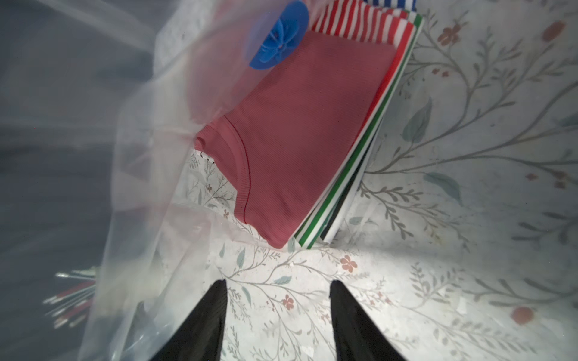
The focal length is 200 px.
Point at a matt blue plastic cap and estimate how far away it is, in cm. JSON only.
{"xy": [278, 34], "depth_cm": 13.4}
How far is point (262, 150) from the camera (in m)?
0.208
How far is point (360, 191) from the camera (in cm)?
18.1
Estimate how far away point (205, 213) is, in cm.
34.9
